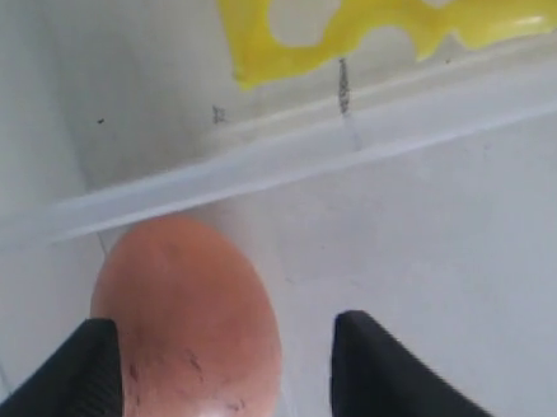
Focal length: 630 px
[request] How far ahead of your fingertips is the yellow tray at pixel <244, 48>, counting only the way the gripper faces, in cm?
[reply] 3.9 centimeters
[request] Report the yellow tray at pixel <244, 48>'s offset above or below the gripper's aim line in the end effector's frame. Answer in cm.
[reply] 5.4 centimeters up
